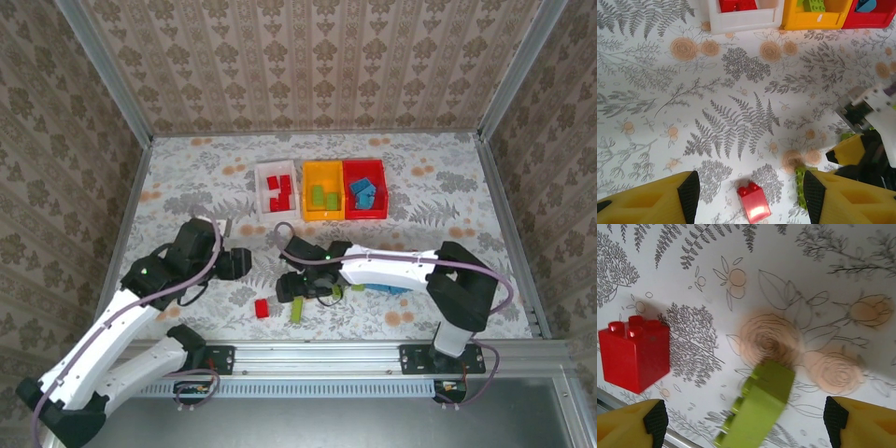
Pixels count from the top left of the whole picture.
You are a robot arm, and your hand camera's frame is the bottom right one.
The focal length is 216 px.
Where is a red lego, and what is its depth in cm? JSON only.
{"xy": [636, 353], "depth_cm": 13.1}
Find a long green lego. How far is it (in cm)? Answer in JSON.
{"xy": [758, 411], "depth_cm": 10.9}
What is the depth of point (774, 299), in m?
0.122
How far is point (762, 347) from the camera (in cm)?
13.3
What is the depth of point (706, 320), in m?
0.142
